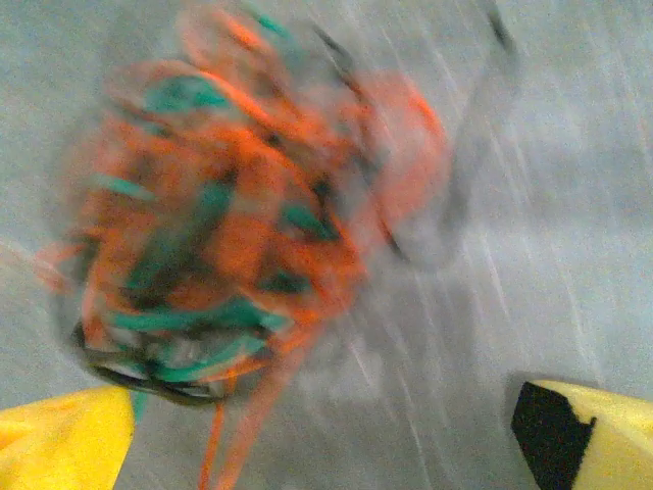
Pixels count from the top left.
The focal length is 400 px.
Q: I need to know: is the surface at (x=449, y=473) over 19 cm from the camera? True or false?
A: False
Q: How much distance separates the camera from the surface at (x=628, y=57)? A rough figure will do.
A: 11 cm
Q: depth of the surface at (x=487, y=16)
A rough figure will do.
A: 12 cm
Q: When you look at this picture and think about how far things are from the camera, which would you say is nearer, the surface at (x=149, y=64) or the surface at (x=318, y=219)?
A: The surface at (x=318, y=219)
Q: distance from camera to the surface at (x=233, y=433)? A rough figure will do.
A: 11 cm
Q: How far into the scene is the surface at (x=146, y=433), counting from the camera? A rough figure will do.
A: 12 cm
